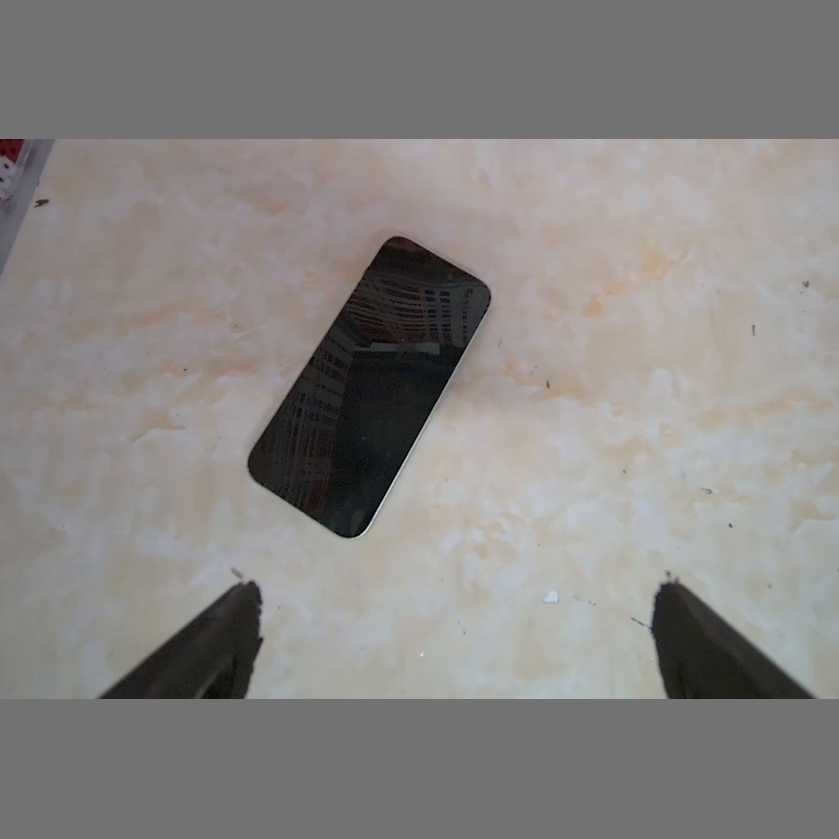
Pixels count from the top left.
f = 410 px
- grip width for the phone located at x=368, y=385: 2.7 inches
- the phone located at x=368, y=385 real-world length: 5.7 inches
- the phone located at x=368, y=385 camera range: 8.6 inches
